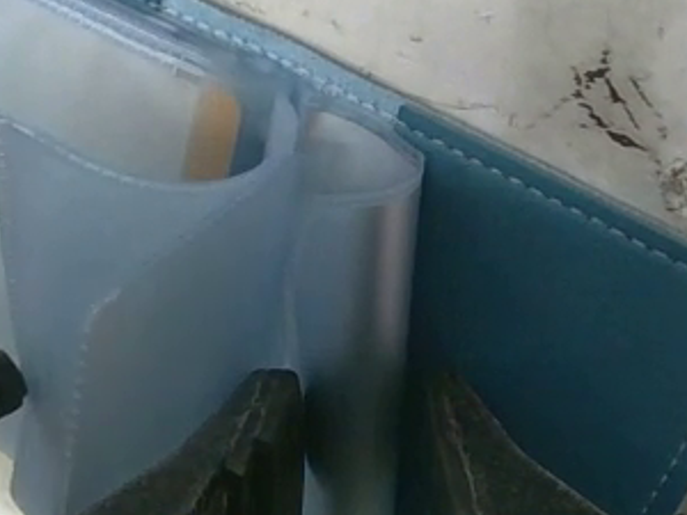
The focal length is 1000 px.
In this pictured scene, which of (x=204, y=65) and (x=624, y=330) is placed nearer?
(x=624, y=330)

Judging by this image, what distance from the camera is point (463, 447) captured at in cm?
10.7

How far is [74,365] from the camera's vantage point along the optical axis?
180 mm

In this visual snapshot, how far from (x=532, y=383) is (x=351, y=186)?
3.9 centimetres

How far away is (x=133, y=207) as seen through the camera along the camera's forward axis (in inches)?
6.42

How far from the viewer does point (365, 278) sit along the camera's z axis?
0.139 m

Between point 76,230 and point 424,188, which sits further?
point 76,230

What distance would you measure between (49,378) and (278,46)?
0.079 m

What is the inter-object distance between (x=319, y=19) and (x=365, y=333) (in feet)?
0.150

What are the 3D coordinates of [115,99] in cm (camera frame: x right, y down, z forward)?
(-3.8, -2.7, 17.0)

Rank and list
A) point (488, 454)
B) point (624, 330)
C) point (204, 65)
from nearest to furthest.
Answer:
point (488, 454) → point (624, 330) → point (204, 65)

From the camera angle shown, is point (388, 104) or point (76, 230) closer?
point (388, 104)

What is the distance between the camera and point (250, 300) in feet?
0.520

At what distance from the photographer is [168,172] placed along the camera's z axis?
0.551 feet

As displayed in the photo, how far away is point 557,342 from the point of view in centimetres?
13.7

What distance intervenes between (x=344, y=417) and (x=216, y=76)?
0.186 feet

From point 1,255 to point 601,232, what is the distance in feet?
0.399

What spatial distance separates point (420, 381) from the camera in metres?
0.152

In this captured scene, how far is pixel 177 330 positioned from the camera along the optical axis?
0.166 meters

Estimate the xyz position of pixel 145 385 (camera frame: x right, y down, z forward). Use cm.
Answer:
(-3.4, 2.2, 17.3)

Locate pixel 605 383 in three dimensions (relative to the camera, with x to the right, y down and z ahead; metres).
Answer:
(0.036, 0.017, 0.135)

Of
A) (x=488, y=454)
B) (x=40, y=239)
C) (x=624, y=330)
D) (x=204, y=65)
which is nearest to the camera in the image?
(x=488, y=454)

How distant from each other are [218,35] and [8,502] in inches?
5.36
